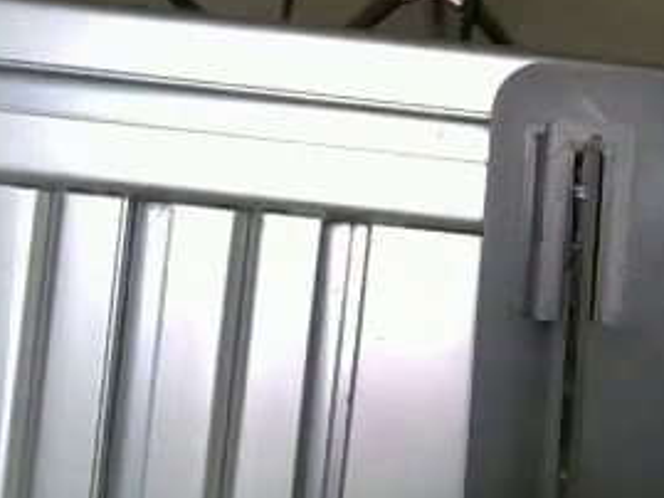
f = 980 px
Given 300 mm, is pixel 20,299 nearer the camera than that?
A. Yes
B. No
A.
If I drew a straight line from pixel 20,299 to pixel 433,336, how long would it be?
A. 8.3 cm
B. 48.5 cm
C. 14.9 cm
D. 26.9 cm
A.
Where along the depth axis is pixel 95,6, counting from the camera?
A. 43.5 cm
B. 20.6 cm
B.
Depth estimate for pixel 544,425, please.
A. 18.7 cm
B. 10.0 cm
A.
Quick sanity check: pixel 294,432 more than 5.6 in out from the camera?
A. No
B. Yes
B.
